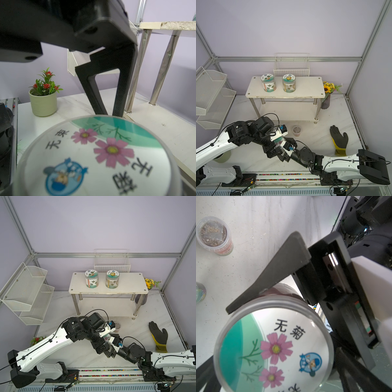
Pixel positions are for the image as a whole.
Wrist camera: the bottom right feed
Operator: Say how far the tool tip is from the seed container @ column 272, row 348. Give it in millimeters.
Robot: 27 mm
